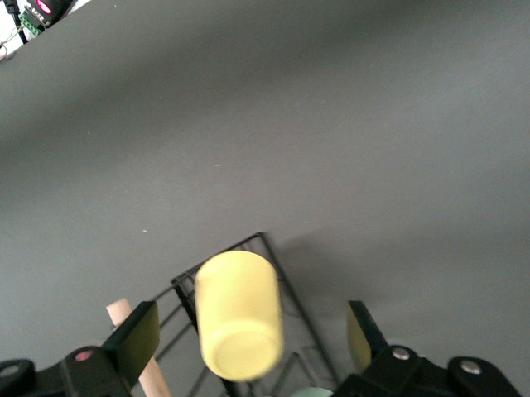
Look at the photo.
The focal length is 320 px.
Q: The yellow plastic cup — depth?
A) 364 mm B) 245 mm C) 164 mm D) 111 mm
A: B
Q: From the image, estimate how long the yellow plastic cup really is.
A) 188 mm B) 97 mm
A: B
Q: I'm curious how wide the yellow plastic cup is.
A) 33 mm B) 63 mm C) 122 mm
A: B
